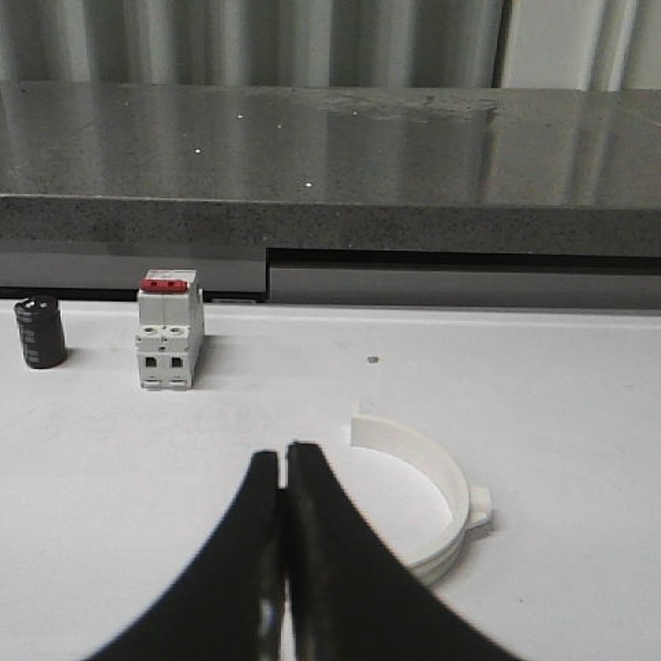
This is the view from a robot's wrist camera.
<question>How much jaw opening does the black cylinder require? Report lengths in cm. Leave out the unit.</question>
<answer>2.8</answer>
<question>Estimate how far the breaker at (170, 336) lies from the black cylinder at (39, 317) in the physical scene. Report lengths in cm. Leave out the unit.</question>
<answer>10.0</answer>
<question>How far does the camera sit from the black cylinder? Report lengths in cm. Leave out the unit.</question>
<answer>47.8</answer>
